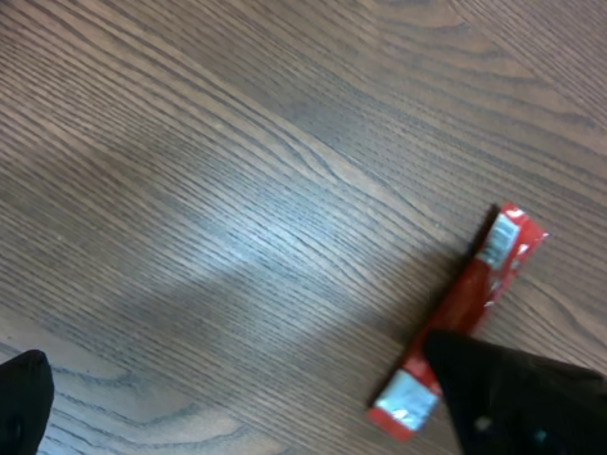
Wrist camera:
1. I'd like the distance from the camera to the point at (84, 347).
0.202 m
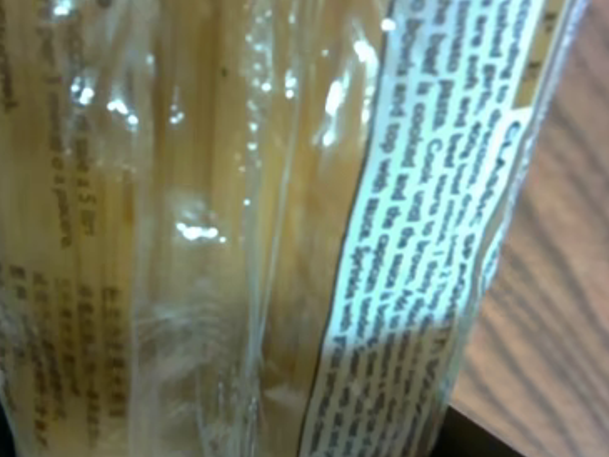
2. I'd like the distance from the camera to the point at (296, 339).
0.064 m
